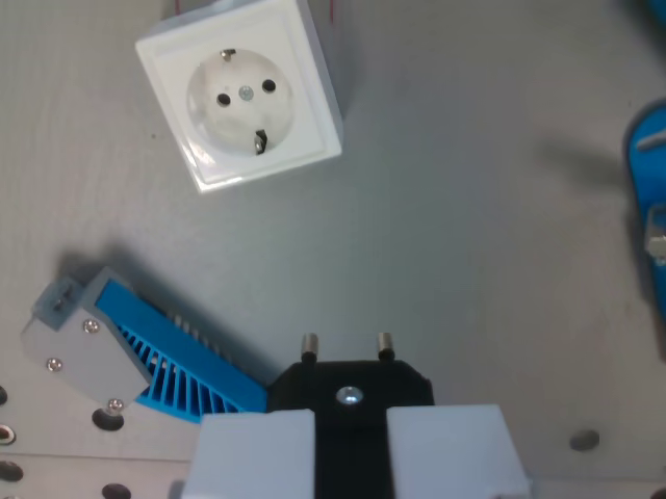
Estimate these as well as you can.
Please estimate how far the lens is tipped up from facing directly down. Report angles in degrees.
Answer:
26
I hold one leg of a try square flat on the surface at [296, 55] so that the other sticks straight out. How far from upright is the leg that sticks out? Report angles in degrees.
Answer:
12
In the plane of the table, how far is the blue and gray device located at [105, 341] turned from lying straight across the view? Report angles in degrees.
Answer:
44
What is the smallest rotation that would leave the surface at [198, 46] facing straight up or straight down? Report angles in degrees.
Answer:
17
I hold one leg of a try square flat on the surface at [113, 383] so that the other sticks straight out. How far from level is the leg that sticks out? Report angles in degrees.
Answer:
87
